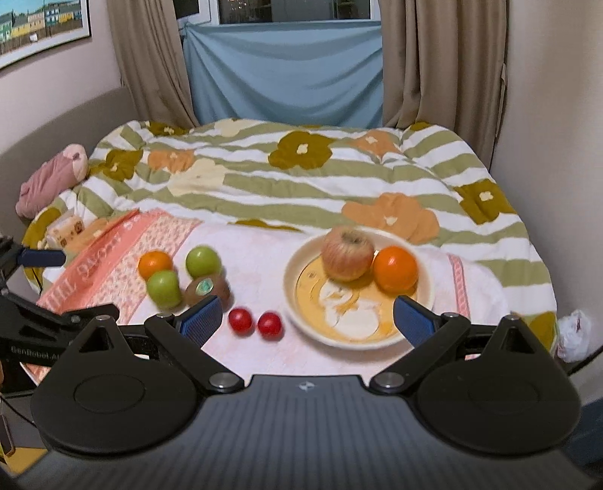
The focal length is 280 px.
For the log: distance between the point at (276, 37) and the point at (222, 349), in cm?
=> 151.8 cm
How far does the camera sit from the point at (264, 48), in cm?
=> 128.6 cm
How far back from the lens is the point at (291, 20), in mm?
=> 1184 mm
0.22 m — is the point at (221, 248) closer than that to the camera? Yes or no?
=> no
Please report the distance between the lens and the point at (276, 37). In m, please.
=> 1.238 m
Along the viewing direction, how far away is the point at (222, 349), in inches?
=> 12.2 in
